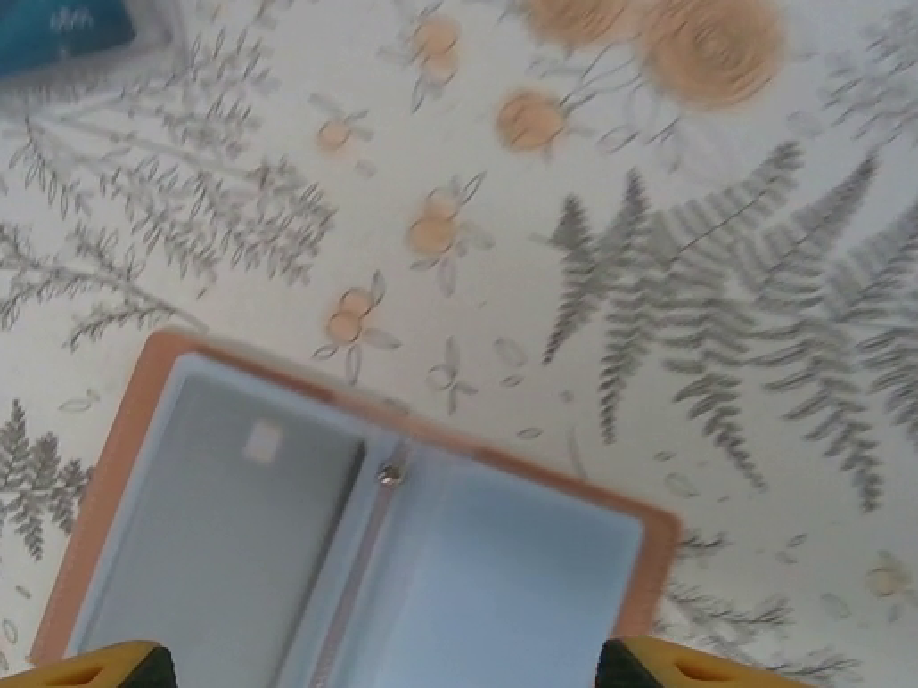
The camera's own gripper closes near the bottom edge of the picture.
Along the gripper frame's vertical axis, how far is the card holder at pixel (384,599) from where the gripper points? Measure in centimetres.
Go 5.7 cm down.
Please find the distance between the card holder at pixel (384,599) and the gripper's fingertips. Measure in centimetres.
It's 9.9 cm.
